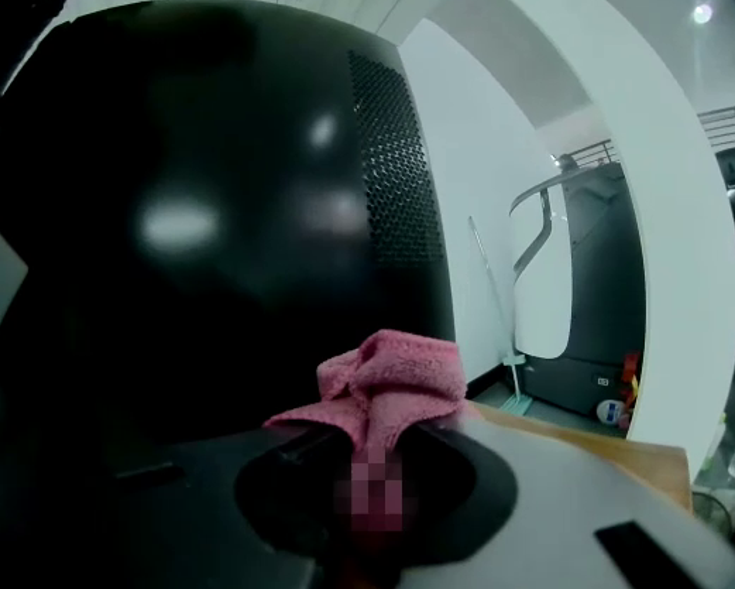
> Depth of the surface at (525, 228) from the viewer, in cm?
The surface at (525, 228) appears at a camera distance of 90.3 cm.
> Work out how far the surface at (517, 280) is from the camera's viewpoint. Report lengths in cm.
The z-distance from the camera to the surface at (517, 280) is 98.2 cm.
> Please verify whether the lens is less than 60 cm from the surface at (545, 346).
no
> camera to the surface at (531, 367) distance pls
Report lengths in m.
From where the picture was taken, the surface at (531, 367) is about 0.862 m away.
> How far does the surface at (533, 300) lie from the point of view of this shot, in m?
The camera sees the surface at (533, 300) at a depth of 0.874 m.
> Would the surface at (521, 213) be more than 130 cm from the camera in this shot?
no
